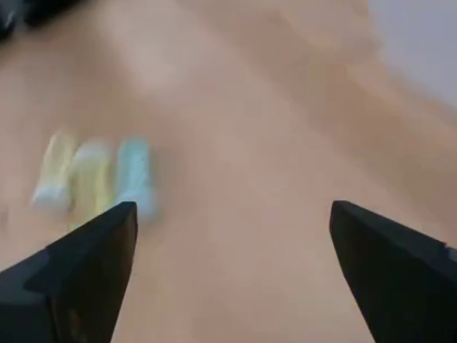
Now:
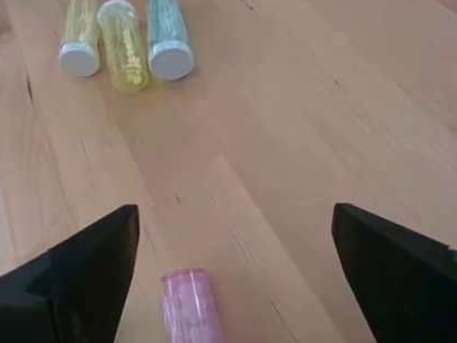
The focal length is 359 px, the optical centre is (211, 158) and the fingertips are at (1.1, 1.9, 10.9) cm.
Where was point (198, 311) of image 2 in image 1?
out of view
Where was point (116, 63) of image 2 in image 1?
[86, 202]
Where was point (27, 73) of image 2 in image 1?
[3, 202]
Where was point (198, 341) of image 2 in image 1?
out of view
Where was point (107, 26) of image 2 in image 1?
[82, 168]
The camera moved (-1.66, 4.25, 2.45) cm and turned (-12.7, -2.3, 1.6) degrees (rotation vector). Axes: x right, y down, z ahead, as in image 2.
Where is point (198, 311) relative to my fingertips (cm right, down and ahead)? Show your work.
Match in image 1: out of view, so can't triangulate
Depth by eye ≈ 16.1 cm
Right of the camera = (x - centre x) * depth / focal length = (198 - 211) * 16.1 / 359 = -0.6 cm
Down from the camera = (y - centre y) * depth / focal length = (311 - 158) * 16.1 / 359 = 6.9 cm
Offset = (right, down, depth) - fingertips = (-0.6, 6.9, 16.1) - (1.1, 1.9, 10.9) = (-1.7, 5.0, 5.2) cm
If I closed now, would that point be between the fingertips? no
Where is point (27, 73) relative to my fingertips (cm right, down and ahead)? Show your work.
Match in image 1: (3, 202)
Lens distortion: small
Without the rotation = (3, 202) rotated by (12.7, 2.3, -1.6) degrees = (23, 127)
Disparity in y = 127 - 73 = 54 px
Pixels from centre = 127 - 158 = -31 px
Depth = (focal length * move down - pixels from centre * move ahead) / disparity = (359 * 4.25 - (-31) * 2.45) / 54 = (1525.75 - (-75.95)) / 54 = 1601.7 / 54 = 29.7 cm
Right of the camera ≈ -15.4 cm
Down from the camera ≈ -7.1 cm
Offset = (right, down, depth) - fingertips = (-15.4, -7.1, 29.7) - (1.1, 1.9, 10.9) = (-16.5, -9.0, 18.8) cm
If I closed now, would that point be between the fingertips? no
